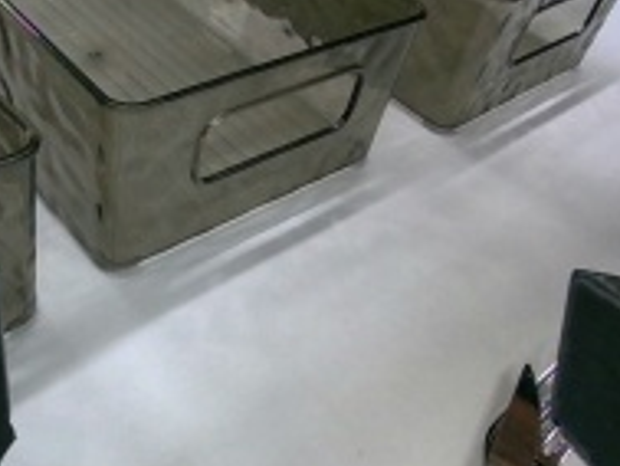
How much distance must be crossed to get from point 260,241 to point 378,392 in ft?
0.261

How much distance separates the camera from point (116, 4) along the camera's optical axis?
0.397 m

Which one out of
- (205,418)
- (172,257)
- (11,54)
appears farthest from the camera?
(172,257)

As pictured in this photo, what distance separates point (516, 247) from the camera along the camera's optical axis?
0.329 m

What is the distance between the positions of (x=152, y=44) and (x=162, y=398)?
0.217 meters

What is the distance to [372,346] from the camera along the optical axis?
268mm

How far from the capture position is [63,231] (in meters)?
0.271

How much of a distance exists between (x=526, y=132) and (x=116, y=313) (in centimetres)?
25.2

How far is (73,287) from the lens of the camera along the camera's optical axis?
0.830 feet

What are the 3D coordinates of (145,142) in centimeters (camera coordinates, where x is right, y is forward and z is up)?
(-5.3, 22.6, 2.9)

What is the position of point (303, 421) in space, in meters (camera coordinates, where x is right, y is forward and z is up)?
(-0.003, 0.237, -0.063)

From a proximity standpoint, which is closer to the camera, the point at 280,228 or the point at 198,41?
the point at 280,228

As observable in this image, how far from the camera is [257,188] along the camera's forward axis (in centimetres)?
29.3

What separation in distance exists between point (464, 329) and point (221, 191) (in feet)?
0.357

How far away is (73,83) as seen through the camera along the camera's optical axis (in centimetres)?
22.2

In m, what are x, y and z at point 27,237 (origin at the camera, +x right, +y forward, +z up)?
(-0.087, 0.210, -0.001)

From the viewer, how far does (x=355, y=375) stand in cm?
25.6

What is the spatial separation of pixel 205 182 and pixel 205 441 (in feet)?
0.310

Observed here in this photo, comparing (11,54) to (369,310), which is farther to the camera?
(369,310)

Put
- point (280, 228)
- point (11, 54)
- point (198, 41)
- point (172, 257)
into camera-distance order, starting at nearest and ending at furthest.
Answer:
point (11, 54) < point (172, 257) < point (280, 228) < point (198, 41)

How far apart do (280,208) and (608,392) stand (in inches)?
8.81

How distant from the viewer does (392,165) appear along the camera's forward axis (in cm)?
35.1

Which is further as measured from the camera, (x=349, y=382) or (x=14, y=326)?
(x=349, y=382)
